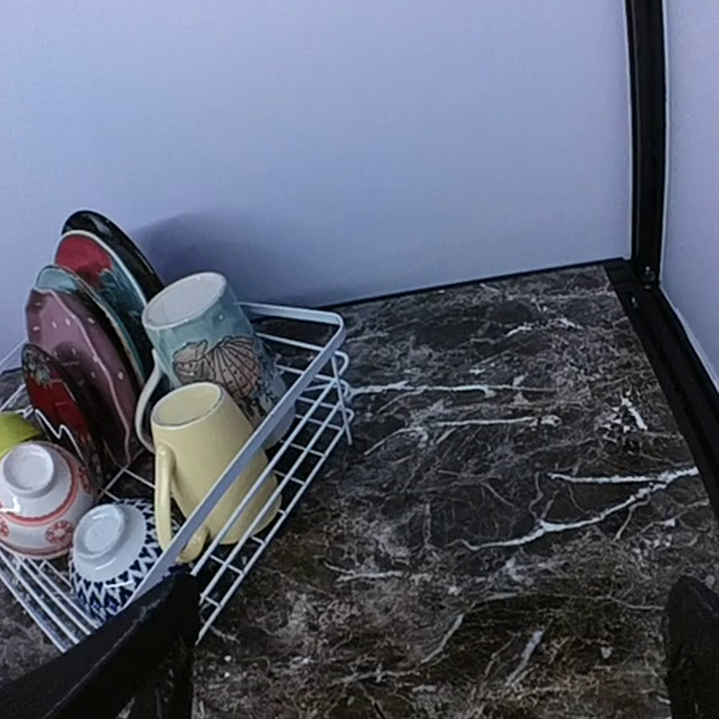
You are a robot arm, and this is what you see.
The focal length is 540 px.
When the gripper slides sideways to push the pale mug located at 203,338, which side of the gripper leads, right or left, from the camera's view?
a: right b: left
b
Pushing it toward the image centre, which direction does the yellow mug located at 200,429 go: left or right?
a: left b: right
b
